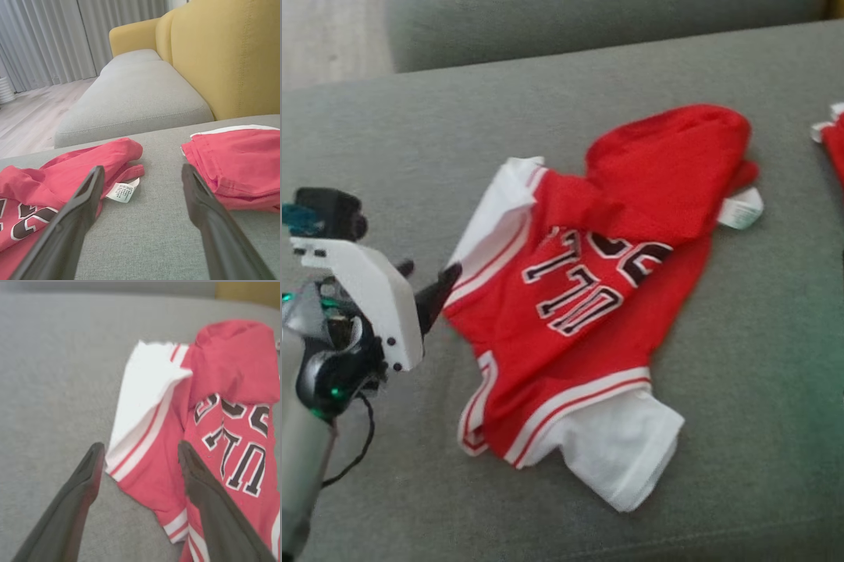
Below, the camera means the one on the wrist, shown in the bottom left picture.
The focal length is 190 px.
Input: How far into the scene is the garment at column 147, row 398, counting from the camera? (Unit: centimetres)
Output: Roughly 17.9 cm
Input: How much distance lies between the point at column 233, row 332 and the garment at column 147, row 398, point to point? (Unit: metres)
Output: Roughly 0.180 m
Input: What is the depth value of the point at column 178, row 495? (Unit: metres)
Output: Roughly 0.169 m
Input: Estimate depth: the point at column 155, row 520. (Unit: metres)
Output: Roughly 0.165 m
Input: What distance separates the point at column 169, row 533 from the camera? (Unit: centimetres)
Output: Roughly 15.8 cm
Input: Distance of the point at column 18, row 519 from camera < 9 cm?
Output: Nope
